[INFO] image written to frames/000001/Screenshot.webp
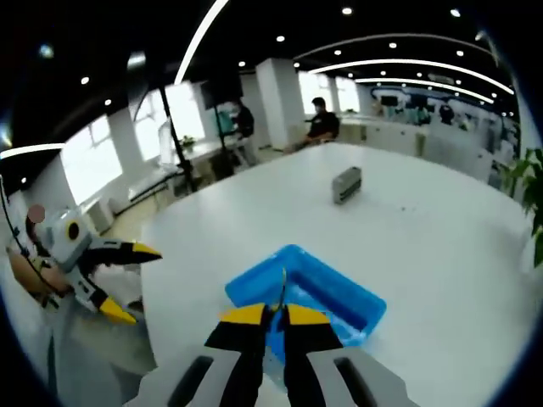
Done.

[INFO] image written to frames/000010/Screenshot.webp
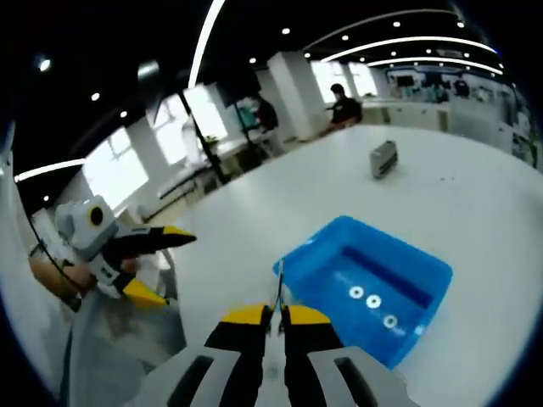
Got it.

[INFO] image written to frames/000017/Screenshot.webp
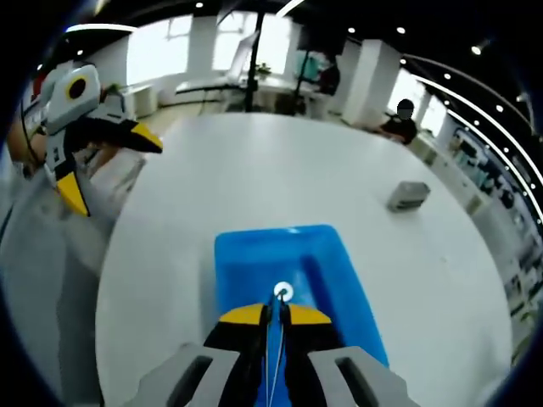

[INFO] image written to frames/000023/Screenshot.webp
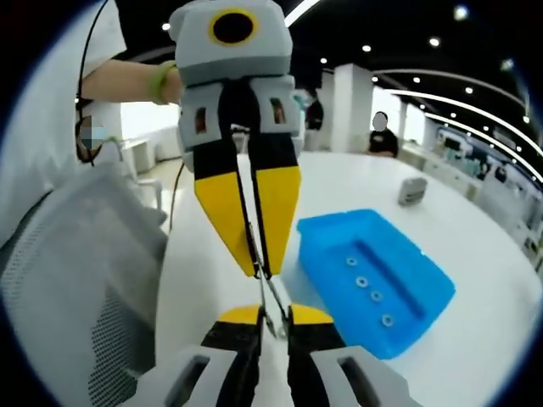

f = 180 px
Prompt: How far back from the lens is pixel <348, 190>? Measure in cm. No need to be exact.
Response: ~42cm

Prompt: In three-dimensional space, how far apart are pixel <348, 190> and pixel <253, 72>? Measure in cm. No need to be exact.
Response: ~39cm

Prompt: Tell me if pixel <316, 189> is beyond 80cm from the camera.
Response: nope

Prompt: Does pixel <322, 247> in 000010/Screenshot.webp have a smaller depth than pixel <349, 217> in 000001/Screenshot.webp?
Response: yep

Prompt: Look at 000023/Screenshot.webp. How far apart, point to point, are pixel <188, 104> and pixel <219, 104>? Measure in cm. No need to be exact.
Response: ~2cm

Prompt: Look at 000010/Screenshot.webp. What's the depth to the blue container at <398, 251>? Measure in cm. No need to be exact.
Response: ~17cm

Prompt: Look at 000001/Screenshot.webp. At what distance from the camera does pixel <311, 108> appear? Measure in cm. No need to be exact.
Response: ~424cm

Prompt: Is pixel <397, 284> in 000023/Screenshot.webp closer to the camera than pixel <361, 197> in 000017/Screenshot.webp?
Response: yep

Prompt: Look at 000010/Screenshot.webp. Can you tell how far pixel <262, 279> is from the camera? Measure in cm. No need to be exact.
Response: ~26cm

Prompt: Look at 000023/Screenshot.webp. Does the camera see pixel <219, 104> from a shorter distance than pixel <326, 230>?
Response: yep

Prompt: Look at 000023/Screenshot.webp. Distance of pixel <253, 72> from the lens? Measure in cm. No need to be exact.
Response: ~9cm

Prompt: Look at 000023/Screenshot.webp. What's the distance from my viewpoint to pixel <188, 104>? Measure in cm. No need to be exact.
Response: ~9cm

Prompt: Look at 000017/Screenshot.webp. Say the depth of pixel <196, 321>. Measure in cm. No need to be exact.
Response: ~14cm

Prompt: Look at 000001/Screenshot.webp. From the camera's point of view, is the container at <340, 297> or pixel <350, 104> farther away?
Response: pixel <350, 104>

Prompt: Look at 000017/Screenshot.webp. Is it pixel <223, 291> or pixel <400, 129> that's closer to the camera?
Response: pixel <223, 291>

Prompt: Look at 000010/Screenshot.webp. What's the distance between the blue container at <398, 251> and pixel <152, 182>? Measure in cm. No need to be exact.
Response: ~434cm

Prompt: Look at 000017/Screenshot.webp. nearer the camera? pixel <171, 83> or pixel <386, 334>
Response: pixel <386, 334>

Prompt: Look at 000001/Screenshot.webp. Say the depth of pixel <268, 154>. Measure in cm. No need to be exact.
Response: ~393cm

